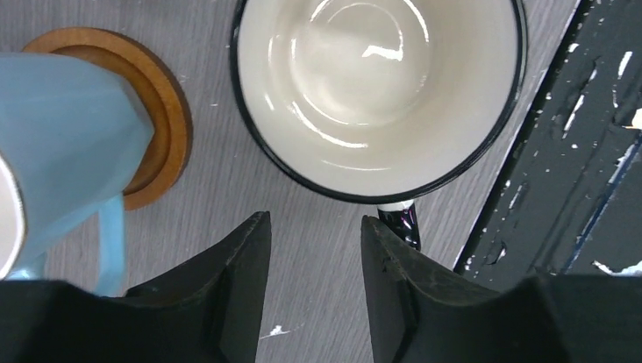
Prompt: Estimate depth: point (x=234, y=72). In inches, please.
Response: Depth: 4.5 inches.

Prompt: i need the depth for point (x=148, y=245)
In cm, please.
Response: 25.9 centimeters from the camera.

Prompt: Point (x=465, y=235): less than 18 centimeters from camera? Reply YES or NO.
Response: NO

